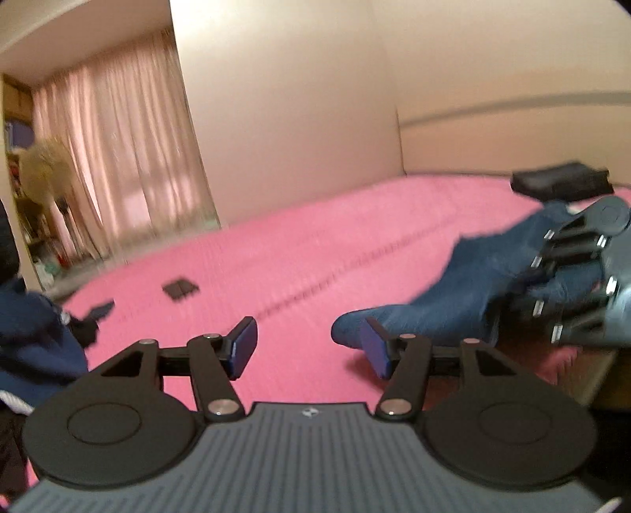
Between the spot at pixel (119, 358) and the spot at pixel (140, 330), what's the distance? Report lengths in centimeters. No need to be exact. Leave out the unit. Answer: 57
For the log: distance between the spot at pixel (204, 373) and the spot at pixel (166, 371)? Report lengths in centimeters. No need to be exact. Leave out the unit. Answer: 2
I want to know how far the spot at pixel (140, 330) is from the camera. Report lengths in centimeters. No need to be exact. Leave out the unit. Answer: 54
What distance is the spot at pixel (454, 233) from the camera at? Report lengths in centimeters. No need to be exact. Leave out the unit. Answer: 66
